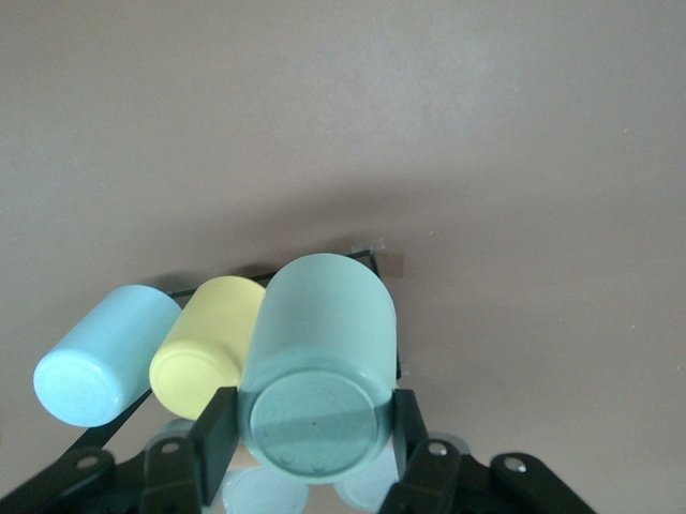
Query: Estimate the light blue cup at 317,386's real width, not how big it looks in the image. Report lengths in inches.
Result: 2.1 inches
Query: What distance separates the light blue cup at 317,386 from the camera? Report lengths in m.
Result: 0.135 metres
